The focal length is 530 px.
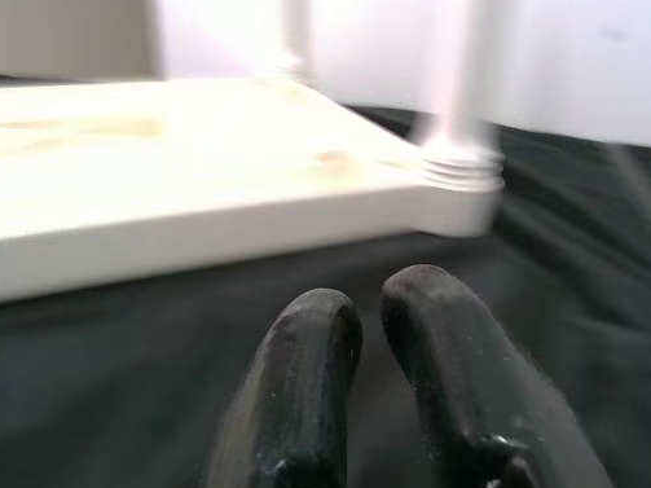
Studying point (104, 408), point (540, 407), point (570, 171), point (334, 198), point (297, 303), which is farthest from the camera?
point (570, 171)

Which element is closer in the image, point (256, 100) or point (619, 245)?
point (619, 245)

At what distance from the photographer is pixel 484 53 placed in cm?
26.2

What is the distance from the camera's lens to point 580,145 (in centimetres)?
46.6

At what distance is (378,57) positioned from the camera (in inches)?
21.15

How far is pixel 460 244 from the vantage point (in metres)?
0.297

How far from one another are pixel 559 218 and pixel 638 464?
0.206 metres

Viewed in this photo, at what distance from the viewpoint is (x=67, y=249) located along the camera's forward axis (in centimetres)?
22.1

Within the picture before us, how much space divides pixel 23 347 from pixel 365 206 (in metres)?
0.166

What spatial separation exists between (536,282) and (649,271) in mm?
82

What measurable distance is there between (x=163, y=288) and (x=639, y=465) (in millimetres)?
194

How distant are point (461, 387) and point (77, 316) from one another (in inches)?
7.38

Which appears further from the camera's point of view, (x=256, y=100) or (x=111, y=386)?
(x=256, y=100)

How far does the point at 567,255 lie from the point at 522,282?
5.6 centimetres

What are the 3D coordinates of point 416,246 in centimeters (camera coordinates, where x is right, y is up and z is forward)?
(4.9, -0.1, 28.5)

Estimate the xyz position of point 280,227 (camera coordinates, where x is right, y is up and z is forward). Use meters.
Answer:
(-0.022, 0.008, 0.259)

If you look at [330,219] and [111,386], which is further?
[330,219]

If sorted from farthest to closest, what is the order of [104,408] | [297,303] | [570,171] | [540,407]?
[570,171], [104,408], [297,303], [540,407]

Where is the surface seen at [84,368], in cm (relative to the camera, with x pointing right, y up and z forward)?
(-8.6, -4.4, 18.7)

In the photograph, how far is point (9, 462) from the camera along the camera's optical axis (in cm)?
15.5

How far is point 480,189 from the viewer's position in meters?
0.287

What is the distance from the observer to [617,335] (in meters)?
0.239

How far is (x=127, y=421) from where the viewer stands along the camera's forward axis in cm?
17.0
